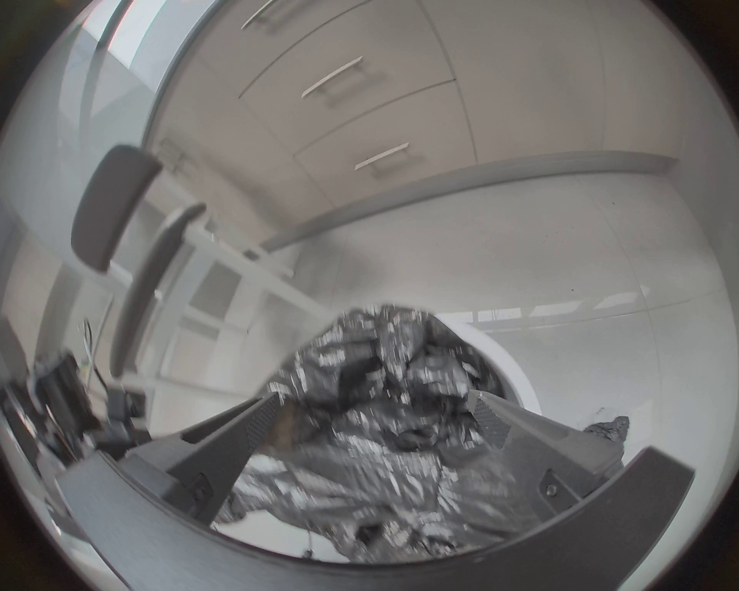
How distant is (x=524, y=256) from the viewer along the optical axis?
37.8cm

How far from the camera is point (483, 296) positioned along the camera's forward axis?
15.43 inches

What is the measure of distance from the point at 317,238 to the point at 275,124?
484mm

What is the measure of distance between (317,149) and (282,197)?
0.763 feet

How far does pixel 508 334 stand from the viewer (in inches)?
13.16

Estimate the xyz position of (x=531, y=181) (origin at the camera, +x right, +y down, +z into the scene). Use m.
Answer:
(0.486, -0.342, 0.443)

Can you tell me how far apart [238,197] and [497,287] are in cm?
87.0

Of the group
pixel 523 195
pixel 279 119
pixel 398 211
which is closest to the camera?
pixel 279 119

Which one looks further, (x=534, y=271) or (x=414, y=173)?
(x=414, y=173)

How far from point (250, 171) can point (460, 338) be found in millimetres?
721

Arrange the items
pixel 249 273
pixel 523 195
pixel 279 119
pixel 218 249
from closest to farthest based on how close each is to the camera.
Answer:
pixel 218 249, pixel 249 273, pixel 279 119, pixel 523 195

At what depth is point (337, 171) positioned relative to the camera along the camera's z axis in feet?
1.681

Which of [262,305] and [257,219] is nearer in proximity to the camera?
[257,219]

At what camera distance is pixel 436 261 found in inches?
19.30

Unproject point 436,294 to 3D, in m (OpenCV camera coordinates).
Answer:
(0.156, -0.002, 0.449)

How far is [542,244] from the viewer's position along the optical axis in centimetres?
36.5

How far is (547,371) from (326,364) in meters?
0.377

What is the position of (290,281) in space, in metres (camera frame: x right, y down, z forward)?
(-0.320, -0.056, 0.779)

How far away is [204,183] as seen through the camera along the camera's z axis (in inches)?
21.43

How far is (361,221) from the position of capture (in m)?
0.727

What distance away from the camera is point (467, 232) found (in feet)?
1.581

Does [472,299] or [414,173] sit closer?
[472,299]

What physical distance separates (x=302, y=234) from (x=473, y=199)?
71.5 cm
